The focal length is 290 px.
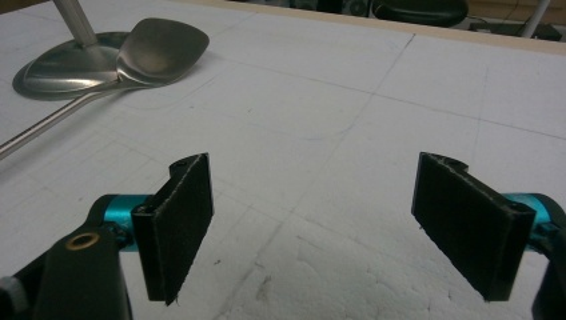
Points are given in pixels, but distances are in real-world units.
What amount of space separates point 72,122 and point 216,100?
4.36 inches

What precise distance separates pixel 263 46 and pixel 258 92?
0.093m

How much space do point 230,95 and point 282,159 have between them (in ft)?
0.287

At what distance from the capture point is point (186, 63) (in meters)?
0.263

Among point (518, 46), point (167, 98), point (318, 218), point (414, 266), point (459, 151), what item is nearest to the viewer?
point (414, 266)

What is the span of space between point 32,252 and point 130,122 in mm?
107

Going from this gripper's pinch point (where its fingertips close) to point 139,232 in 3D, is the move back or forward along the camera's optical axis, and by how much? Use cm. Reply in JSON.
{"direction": "back", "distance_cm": 4.5}

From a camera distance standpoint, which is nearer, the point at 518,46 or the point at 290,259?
the point at 290,259

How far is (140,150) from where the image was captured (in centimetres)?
19.2

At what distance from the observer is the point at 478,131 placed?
0.183 metres

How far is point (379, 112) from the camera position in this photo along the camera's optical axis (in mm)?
204

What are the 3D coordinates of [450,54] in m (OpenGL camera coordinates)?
(0.152, 0.096, -0.260)

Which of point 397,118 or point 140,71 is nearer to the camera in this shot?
point 397,118

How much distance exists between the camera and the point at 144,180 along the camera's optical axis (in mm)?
171

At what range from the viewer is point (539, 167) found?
15.8 centimetres

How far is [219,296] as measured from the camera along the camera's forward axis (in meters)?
0.121

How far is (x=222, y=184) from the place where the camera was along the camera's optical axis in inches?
6.50

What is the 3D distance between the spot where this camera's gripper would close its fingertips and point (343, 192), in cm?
5.0

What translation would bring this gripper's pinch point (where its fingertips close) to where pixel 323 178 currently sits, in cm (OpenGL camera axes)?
(1.4, -0.4, -5.1)

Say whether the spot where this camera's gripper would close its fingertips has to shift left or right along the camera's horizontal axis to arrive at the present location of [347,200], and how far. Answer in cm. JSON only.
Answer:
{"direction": "right", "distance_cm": 2.5}

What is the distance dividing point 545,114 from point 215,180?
0.716 feet

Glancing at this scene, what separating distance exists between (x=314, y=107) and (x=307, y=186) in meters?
0.075

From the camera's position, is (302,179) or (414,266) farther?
(302,179)

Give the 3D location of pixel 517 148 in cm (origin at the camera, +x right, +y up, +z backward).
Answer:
(13.8, 0.6, -16.9)

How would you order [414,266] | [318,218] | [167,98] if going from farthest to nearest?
[167,98] → [318,218] → [414,266]

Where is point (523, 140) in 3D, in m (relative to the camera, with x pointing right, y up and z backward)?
(0.146, 0.011, -0.174)

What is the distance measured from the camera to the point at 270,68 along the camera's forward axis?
262 mm
